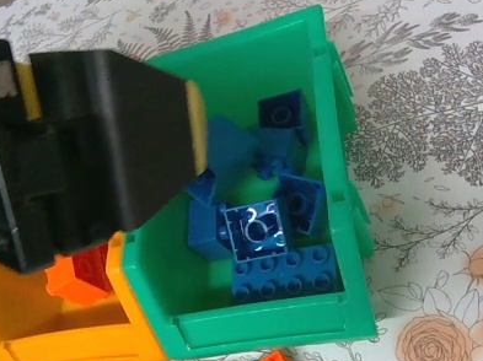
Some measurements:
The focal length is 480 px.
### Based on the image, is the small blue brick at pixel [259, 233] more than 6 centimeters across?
no

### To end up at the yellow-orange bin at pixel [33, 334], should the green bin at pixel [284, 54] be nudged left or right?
left

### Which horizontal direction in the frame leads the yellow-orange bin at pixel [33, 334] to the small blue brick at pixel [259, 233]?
right

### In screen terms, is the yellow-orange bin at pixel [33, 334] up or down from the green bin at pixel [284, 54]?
down

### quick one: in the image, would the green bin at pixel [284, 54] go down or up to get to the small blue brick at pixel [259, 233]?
down

